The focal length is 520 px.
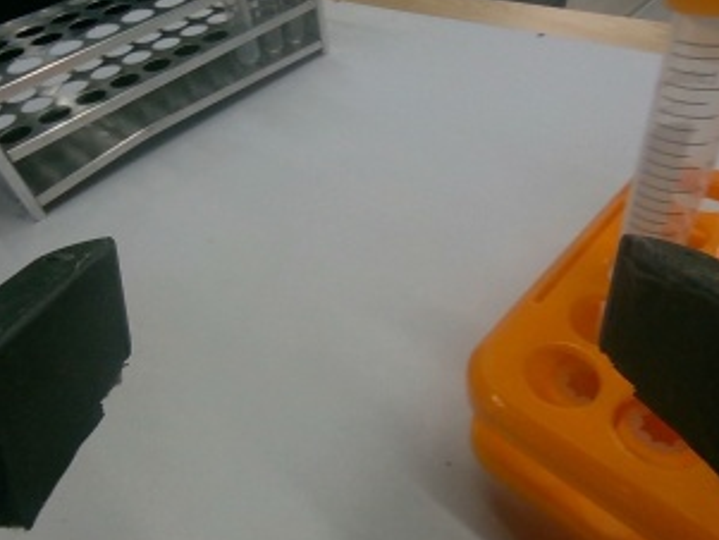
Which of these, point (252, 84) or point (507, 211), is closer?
point (507, 211)

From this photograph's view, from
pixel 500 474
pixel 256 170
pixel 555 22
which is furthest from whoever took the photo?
pixel 555 22

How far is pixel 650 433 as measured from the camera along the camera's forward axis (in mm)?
121

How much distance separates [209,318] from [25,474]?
0.524ft

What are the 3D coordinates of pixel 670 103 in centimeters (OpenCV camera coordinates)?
(6.8, -3.7, 11.8)

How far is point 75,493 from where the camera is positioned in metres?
0.172

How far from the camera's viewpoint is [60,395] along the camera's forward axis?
0.232 ft

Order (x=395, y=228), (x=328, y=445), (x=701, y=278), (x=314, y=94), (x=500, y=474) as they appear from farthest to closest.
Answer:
(x=314, y=94)
(x=395, y=228)
(x=328, y=445)
(x=500, y=474)
(x=701, y=278)

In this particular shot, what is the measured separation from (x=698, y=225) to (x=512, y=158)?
12.4cm

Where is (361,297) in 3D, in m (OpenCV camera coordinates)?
(0.001, 0.012, 0.222)

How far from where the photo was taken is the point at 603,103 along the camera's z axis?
1.009 ft

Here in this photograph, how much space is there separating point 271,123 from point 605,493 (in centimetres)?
28.0

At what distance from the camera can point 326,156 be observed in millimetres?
300

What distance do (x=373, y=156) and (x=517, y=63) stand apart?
0.136m

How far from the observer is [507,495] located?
0.161 metres

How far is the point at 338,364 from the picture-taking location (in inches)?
7.86

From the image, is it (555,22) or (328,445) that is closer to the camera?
(328,445)

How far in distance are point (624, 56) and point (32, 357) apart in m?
0.384

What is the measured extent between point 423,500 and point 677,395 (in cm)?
10.2

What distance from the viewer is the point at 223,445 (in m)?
0.180

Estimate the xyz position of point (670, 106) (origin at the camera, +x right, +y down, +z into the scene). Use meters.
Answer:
(0.068, -0.036, 0.118)

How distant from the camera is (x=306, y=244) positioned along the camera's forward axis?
0.815 feet

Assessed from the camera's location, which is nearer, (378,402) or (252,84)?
(378,402)
